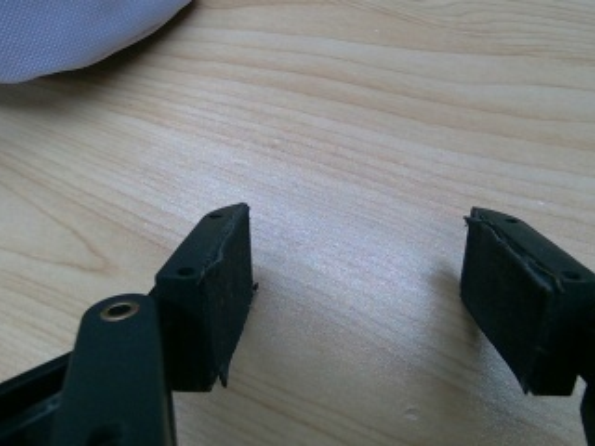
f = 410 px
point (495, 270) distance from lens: 7.8 centimetres
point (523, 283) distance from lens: 6.9 centimetres
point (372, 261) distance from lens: 11.0 centimetres
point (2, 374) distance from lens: 10.1 centimetres
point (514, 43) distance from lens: 15.1 centimetres
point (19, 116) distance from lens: 14.2 centimetres
